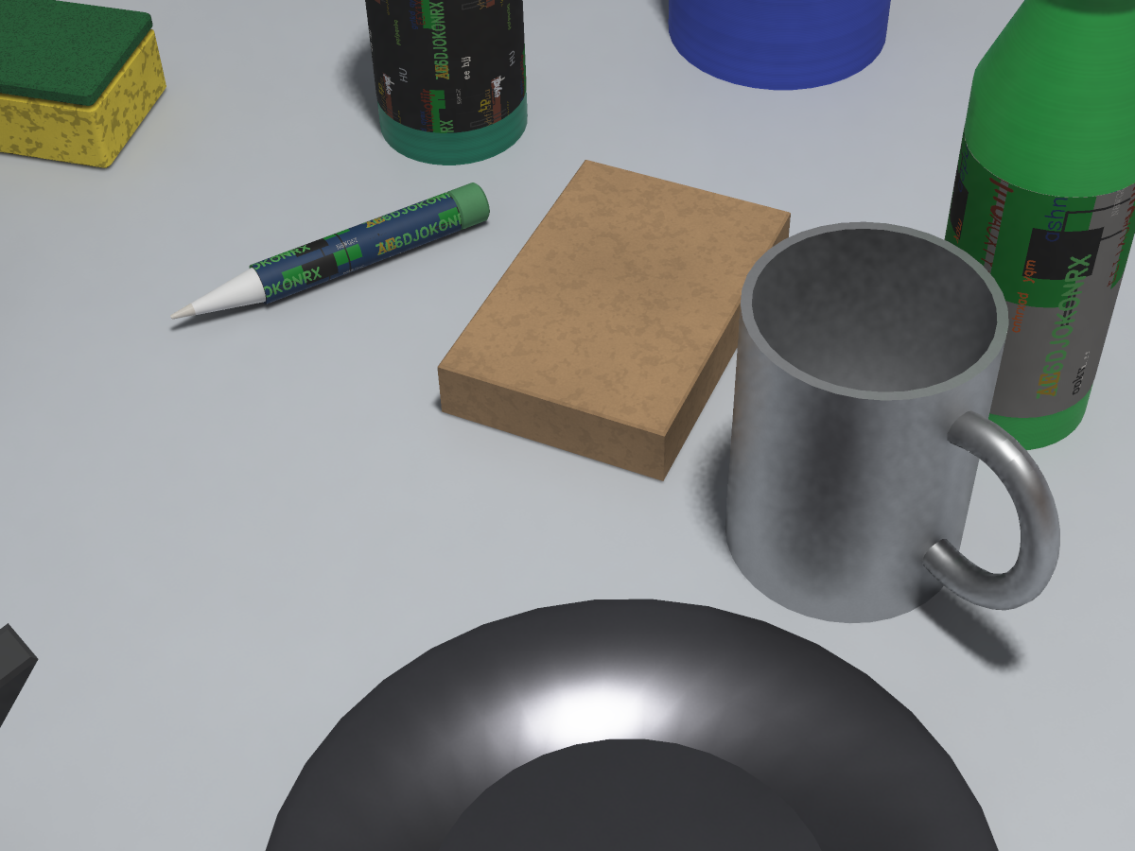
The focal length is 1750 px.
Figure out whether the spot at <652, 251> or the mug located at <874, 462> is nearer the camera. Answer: mug located at <874, 462>
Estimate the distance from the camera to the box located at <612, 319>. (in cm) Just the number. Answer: 56.7
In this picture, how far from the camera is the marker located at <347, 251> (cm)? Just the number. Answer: 60.8
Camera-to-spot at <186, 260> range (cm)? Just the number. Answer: 62.5
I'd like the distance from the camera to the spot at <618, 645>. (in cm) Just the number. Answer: 48.7
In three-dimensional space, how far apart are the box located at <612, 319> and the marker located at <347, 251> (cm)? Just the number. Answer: 10.3
